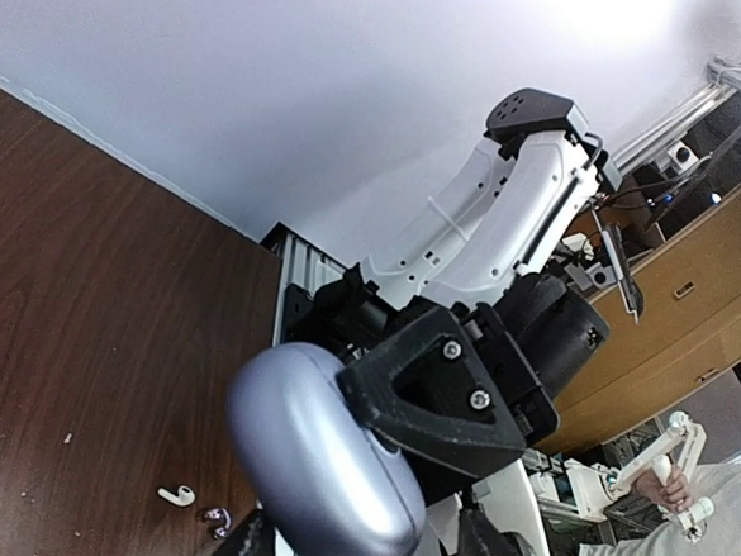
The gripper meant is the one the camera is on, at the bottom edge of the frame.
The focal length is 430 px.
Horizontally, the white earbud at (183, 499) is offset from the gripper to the left.
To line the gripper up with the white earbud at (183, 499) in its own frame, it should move 153 mm to the left and 186 mm down.
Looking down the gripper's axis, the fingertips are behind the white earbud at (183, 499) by 155 mm.
